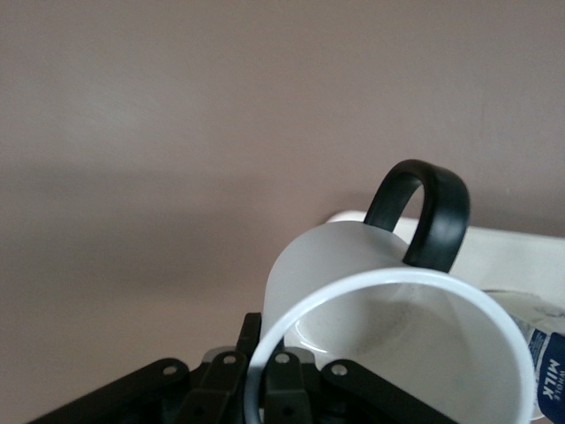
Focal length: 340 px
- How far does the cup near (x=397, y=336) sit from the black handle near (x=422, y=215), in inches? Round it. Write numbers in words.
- four inches
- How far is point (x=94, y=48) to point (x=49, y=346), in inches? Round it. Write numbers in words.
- thirteen inches
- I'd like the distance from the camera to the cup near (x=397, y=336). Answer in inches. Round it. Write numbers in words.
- seven inches
